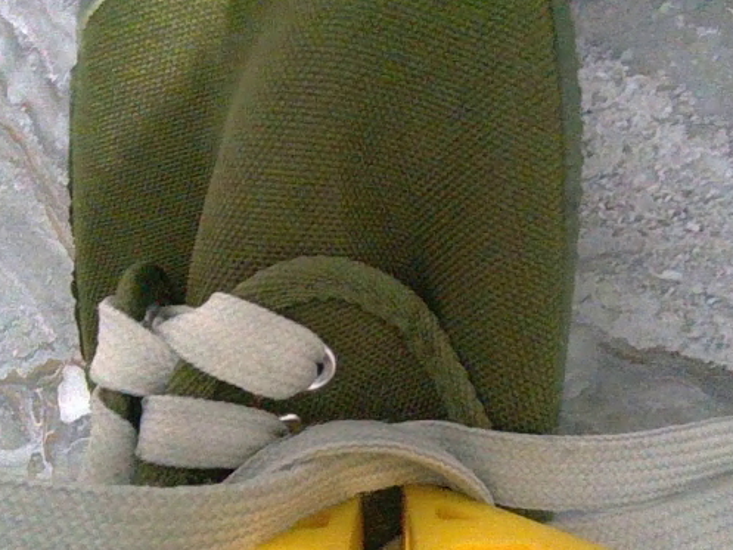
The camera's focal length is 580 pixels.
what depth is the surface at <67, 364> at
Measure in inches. The depth is 6.8in.
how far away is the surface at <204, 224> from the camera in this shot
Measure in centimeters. 9.1cm or so.
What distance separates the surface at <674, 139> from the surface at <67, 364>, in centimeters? Just about 16.9cm.
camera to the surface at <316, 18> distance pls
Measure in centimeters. Looks like 8.3cm.
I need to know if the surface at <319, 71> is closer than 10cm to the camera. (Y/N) Y
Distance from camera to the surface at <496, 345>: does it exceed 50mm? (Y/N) Y
